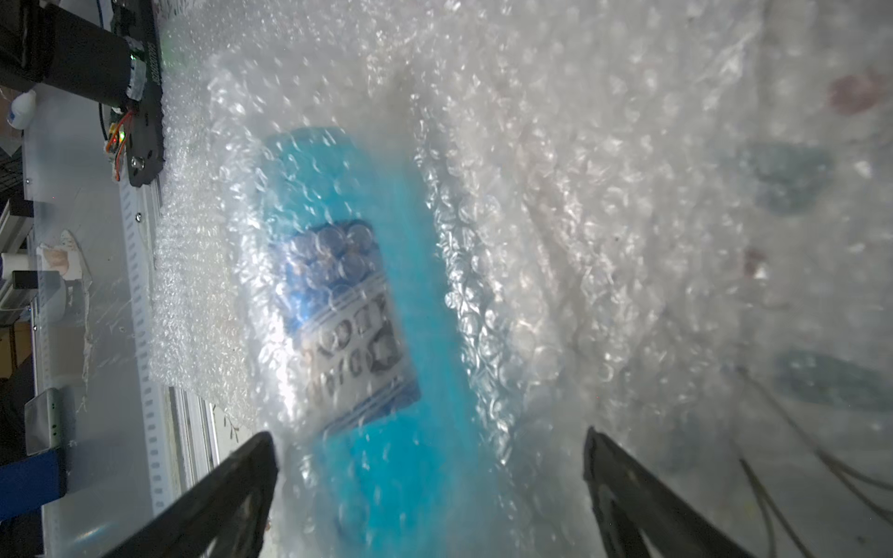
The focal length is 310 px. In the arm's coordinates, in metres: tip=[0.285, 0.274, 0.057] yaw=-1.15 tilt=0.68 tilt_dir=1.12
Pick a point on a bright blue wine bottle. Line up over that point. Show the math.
Bright blue wine bottle: pixel (370, 324)
Going straight down, the gripper lands at: (487, 401)
Gap right in the image ~ -0.028 m
Gap up in the image ~ 0.035 m
Image right, in the arm's axes = (cos(yaw), sin(yaw)) = (cos(-1.15), sin(-1.15)) = (0.408, -0.913)
Image up, in the arm's axes = (-sin(yaw), cos(yaw)) = (0.913, 0.408)
Move = gap right * image right + gap up * image up = -0.028 * (0.408, -0.913) + 0.035 * (0.913, 0.408) = (0.021, 0.040) m
Goal = tip + move = (0.285, 0.274) + (0.021, 0.040) = (0.306, 0.314) m
Distance to move = sqrt(0.021**2 + 0.040**2) = 0.045 m
Lined up to begin with (within 0.02 m)? 0.045 >= 0.02, so no
